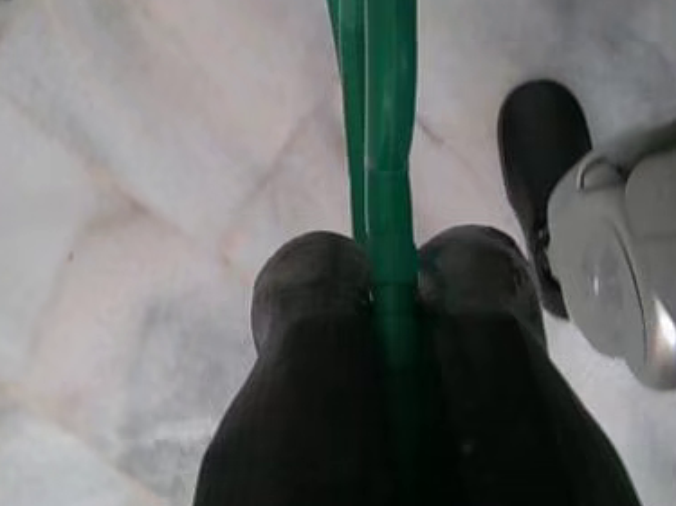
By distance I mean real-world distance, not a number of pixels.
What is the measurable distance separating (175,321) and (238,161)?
0.537 feet

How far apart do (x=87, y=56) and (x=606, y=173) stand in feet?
1.556

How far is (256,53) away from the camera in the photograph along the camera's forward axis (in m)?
0.586

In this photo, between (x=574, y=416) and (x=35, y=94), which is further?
(x=35, y=94)

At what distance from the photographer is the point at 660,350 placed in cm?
24.3

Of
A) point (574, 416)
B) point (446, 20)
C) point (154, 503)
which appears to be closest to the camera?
point (574, 416)

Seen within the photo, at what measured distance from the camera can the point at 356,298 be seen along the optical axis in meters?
0.080

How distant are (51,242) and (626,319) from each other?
545mm

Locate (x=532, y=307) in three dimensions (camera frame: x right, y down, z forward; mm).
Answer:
(23, 6, 84)

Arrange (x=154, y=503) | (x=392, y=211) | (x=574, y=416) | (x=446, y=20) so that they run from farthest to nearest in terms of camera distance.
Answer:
(x=154, y=503), (x=446, y=20), (x=392, y=211), (x=574, y=416)

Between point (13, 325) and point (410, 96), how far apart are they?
701 millimetres

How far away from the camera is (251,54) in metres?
0.587

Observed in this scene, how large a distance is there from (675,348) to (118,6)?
518mm

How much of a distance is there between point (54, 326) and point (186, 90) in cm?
26.9

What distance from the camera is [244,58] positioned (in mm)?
589

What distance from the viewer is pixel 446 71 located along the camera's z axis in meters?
0.570

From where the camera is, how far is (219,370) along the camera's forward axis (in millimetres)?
669

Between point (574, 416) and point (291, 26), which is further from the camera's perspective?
point (291, 26)

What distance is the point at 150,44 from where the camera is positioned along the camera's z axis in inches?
23.54

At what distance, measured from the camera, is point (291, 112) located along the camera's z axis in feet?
1.948

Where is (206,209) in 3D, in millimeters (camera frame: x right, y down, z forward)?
(-112, -37, 625)

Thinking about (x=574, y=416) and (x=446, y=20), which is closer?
(x=574, y=416)

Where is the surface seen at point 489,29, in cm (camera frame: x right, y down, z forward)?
(11.9, -17.4, 55.9)
